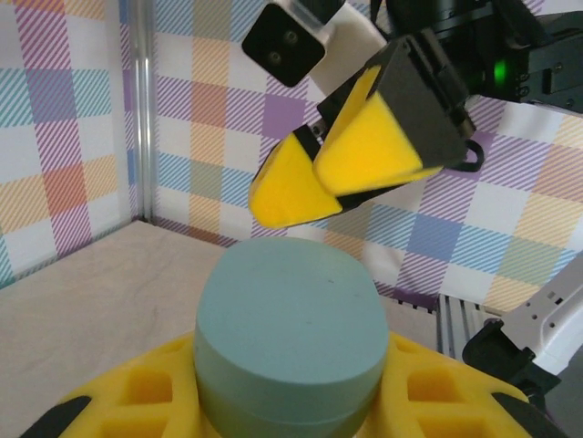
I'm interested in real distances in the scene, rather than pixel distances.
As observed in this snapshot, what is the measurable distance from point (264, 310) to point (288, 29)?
0.174m

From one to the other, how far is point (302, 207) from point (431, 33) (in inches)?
4.39

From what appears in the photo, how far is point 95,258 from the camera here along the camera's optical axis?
70.9cm

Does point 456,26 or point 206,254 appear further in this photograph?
point 206,254

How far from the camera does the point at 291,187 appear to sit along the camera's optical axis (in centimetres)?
21.3

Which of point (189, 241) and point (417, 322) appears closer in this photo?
point (417, 322)

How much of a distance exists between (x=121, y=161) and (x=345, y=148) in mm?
811

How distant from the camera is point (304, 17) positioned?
18.6cm

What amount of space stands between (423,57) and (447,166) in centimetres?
5.5

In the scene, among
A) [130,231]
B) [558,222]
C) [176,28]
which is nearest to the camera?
[558,222]

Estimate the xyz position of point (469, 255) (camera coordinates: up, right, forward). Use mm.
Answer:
(-71, 365, 709)

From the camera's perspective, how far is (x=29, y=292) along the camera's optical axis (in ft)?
1.955

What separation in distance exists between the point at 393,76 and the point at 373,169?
1.50 inches

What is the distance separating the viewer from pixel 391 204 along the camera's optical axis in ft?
2.386

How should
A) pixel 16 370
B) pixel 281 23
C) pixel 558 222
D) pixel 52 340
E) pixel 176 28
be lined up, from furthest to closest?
pixel 176 28 > pixel 558 222 > pixel 52 340 > pixel 16 370 > pixel 281 23

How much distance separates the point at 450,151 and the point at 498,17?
13.8cm

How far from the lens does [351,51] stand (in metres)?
0.200

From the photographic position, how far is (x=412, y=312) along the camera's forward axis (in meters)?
0.687

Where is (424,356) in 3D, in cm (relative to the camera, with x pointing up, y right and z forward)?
(-2.8, 2.8, 7.3)

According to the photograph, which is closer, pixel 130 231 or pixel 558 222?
pixel 558 222

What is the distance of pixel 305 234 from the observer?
0.818 metres

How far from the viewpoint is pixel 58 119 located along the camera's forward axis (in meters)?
0.651

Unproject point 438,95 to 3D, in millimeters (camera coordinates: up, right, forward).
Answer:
(59, 71, 167)
